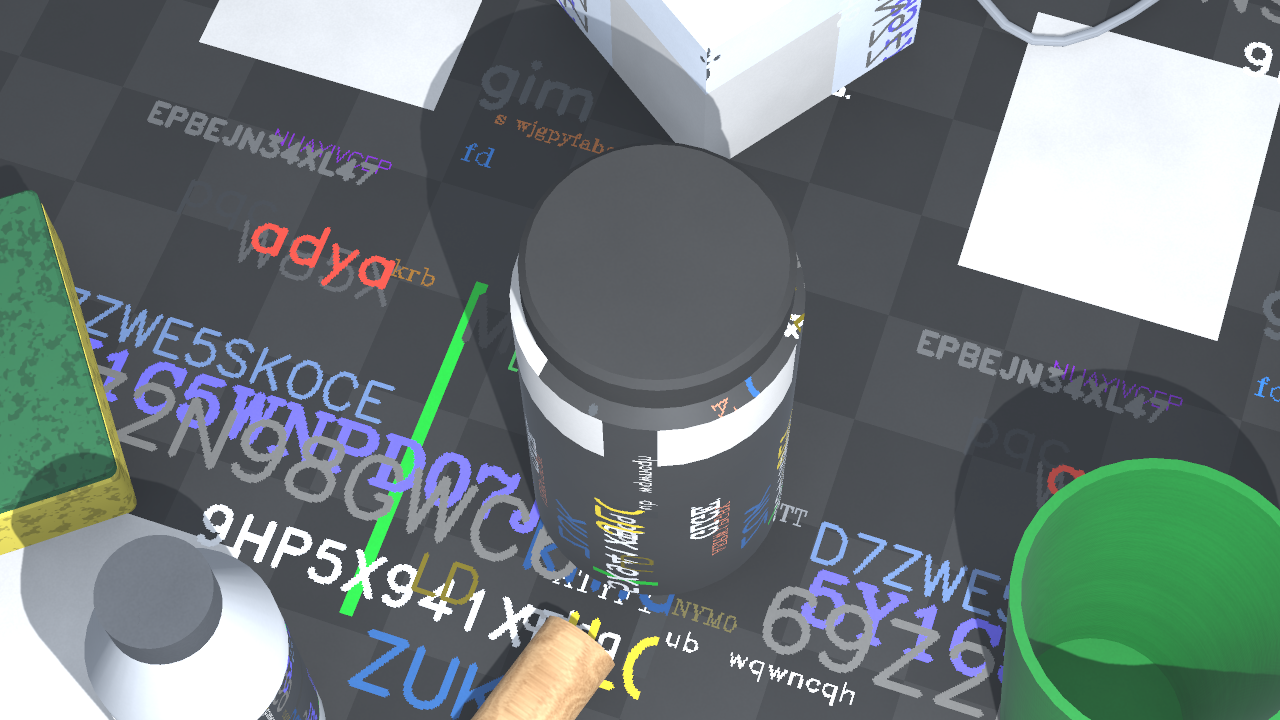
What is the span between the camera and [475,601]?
2.325 ft

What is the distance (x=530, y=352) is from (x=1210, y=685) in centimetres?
22.6

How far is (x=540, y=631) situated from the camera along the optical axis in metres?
0.684

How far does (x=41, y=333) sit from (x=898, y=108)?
0.956 feet

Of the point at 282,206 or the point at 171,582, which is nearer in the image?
the point at 171,582

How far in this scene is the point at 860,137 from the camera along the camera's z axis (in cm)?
77.7

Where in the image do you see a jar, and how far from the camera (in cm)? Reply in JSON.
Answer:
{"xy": [657, 363], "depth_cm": 57.3}

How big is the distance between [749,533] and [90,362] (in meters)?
0.213

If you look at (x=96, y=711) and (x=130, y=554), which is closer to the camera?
(x=130, y=554)

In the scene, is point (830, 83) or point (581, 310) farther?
point (830, 83)

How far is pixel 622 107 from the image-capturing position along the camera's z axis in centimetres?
78.2

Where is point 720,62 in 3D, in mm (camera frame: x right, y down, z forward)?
(25, -92, 712)

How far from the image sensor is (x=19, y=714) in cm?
69.5

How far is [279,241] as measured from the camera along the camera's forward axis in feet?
2.499

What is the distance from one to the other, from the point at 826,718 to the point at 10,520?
0.253 m

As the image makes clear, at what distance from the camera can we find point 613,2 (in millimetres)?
749

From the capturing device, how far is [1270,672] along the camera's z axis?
24.27 inches

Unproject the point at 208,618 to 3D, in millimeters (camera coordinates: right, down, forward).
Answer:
(-108, 64, 575)
